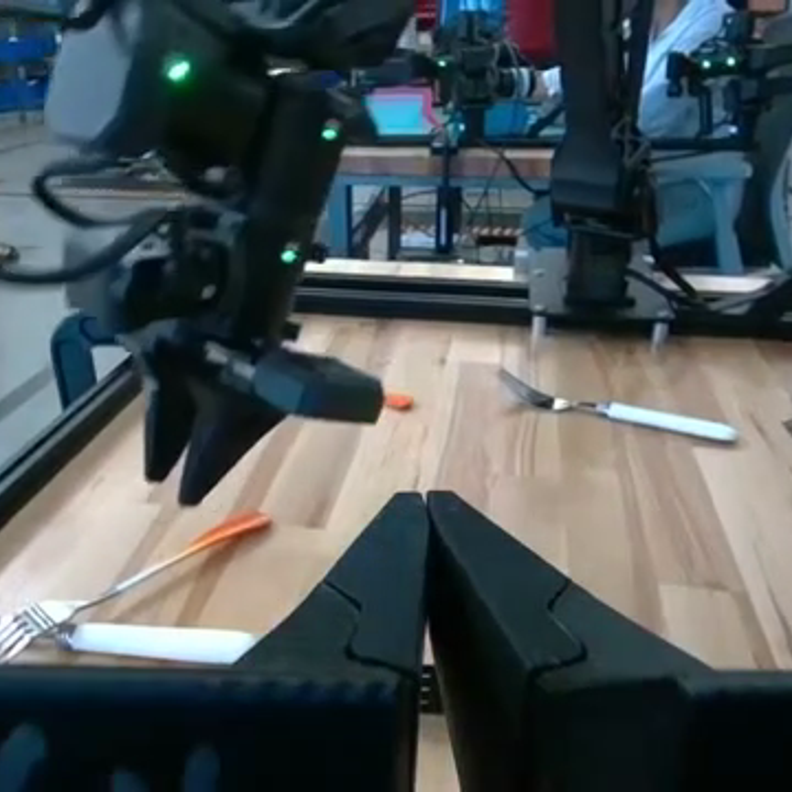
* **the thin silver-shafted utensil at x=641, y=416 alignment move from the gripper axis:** Right: 7.3 in, down: 5.1 in
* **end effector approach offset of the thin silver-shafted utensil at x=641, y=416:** 15.0 in
